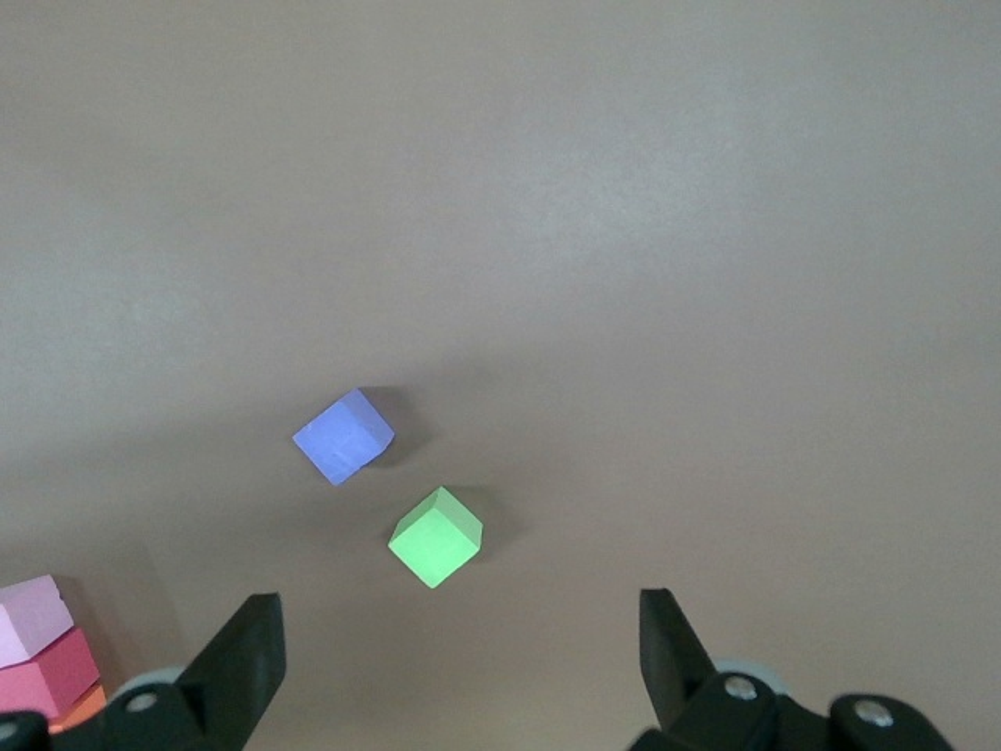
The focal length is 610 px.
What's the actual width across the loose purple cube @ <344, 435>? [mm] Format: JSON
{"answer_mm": 74}
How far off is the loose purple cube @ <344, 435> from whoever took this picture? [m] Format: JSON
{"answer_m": 0.537}
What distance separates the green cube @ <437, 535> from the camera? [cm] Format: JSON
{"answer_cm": 54.9}
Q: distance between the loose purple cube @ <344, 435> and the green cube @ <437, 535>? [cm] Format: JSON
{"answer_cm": 12.3}
